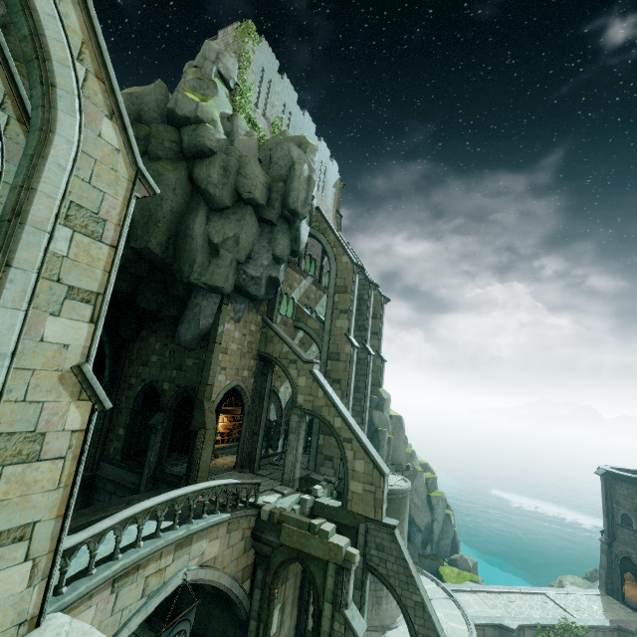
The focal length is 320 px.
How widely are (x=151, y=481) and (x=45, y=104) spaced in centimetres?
1839

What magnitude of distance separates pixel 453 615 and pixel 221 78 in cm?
3905

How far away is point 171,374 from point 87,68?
15.7 meters

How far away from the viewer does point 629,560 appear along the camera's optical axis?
84.5ft

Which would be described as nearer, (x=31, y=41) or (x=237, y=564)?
(x=31, y=41)

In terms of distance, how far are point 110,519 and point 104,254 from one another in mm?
7715

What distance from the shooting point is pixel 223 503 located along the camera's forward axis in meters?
15.4

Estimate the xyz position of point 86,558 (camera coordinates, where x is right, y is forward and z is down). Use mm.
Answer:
(-7194, 9859, 7441)

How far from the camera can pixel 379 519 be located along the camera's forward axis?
16422mm

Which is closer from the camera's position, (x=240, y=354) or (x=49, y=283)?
(x=49, y=283)

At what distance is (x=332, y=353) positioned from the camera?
79.9ft

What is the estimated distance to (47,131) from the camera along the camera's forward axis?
7.26m

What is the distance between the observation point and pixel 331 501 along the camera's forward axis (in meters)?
18.2

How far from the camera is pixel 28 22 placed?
6.99m

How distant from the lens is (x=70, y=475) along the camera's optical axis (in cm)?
773

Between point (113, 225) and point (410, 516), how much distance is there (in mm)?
31878

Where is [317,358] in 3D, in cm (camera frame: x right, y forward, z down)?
(-14, 3052, 386)

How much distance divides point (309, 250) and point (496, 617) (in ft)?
101

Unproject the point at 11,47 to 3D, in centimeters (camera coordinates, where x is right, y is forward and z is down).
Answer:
(-1445, 1499, -1277)

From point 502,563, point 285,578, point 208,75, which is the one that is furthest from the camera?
point 502,563

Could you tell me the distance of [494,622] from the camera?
21.3 metres

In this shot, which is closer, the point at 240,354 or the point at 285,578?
the point at 285,578

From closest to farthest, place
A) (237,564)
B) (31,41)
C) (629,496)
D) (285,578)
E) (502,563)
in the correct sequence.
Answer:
(31,41), (237,564), (285,578), (629,496), (502,563)
